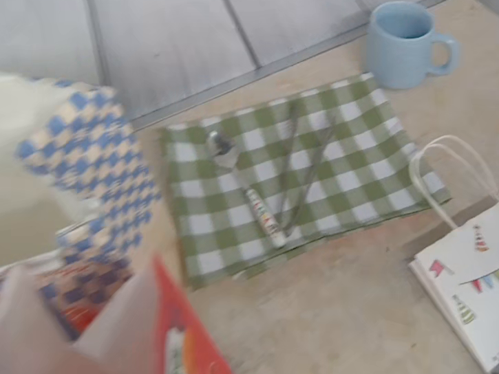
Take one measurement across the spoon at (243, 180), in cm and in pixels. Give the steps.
Real span ≈ 17.3 cm
Edge pixels: (210, 131), (285, 243)
Apparent span = √((285 − 210)² + (243 − 131)²) = 135 px
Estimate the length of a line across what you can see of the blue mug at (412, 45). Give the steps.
Real span ≈ 11.1 cm
Edge pixels: (412, 3), (412, 86)
Apparent span = 86 − 3 = 83 px
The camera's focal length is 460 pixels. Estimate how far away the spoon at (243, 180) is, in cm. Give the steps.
Depth = focal length × real span / apparent span = 460 × 17.3 / 135 = 58.9 cm
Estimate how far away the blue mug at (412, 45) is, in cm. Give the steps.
Depth = focal length × real span / apparent span = 460 × 11.1 / 83 = 61.5 cm
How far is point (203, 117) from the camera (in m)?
0.633
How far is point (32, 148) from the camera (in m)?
0.300
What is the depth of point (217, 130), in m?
0.611
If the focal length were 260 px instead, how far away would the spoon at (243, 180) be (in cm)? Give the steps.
Depth = focal length × real span / apparent span = 260 × 17.3 / 135 = 33.3 cm
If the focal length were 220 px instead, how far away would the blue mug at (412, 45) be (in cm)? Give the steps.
Depth = focal length × real span / apparent span = 220 × 11.1 / 83 = 29.4 cm
